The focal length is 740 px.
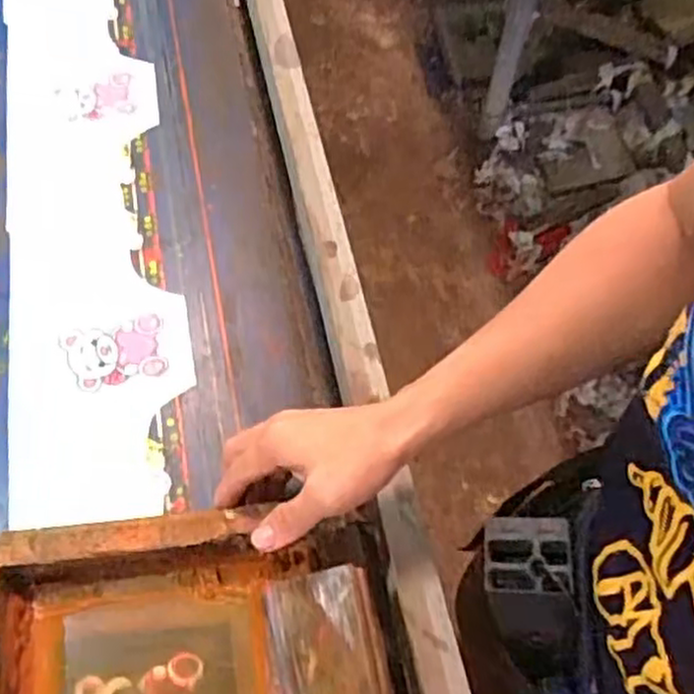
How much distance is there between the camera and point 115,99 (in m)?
0.71

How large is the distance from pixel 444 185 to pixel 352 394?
1.40 m

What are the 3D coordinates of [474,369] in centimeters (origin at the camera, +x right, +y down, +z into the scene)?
(7.4, 1.3, 47.2)

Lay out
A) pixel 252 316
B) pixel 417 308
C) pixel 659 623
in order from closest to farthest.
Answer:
1. pixel 659 623
2. pixel 252 316
3. pixel 417 308

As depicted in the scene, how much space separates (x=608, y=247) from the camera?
47.7 centimetres

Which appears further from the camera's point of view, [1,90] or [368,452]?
[1,90]

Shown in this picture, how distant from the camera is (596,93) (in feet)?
6.04

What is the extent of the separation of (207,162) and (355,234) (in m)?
1.07

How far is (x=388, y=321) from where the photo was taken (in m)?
1.78

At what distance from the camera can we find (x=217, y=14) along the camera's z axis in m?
0.81

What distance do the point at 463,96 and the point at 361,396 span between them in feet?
5.31

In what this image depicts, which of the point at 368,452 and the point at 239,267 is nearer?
the point at 368,452

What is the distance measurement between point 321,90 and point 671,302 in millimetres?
1696

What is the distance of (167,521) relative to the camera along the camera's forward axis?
19.91 inches

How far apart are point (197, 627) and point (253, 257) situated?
12.70 inches

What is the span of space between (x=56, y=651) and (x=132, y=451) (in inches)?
5.98

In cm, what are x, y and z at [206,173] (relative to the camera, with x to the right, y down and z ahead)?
(-13.9, -16.8, 69.4)

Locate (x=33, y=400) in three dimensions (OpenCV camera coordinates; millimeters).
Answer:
(-258, 43, 570)

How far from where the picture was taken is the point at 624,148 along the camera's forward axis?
6.056ft

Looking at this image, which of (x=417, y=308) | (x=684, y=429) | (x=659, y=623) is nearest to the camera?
(x=684, y=429)

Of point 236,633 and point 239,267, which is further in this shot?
point 239,267

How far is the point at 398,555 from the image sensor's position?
559mm

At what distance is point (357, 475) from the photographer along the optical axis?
45.4 cm
